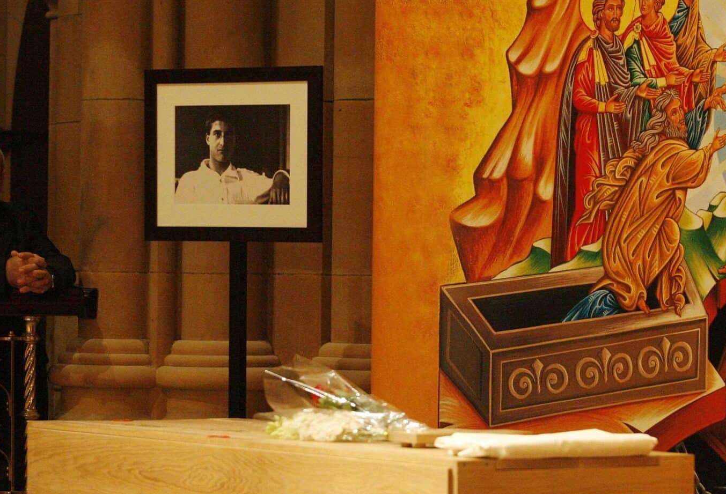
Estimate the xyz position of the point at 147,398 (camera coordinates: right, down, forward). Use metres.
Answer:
(-1.03, 0.73, 15.83)

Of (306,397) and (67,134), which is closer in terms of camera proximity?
(306,397)

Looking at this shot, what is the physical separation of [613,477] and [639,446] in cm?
12

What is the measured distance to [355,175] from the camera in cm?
1544

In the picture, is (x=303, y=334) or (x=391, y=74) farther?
(x=303, y=334)

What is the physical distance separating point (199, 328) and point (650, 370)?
3798 millimetres

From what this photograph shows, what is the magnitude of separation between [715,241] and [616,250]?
0.45 metres

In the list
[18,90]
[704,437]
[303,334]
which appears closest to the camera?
[704,437]

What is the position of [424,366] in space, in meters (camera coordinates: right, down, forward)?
(0.25, 0.48, 13.13)

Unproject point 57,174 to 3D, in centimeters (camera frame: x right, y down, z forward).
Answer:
(-161, -38, 1730)

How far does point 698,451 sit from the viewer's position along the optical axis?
12.2 m

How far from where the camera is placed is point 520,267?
41.7 feet

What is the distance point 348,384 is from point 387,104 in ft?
8.45

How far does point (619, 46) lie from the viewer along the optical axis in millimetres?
12430

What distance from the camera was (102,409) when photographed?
52.0 feet

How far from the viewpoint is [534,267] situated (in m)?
12.6

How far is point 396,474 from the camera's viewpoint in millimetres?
9572

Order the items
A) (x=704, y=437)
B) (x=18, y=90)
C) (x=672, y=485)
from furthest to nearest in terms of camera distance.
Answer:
(x=18, y=90), (x=704, y=437), (x=672, y=485)

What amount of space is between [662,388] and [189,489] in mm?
2336

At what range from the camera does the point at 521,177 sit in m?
12.7

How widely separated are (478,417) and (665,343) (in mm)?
930

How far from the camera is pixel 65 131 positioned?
56.6ft

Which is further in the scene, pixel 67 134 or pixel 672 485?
pixel 67 134
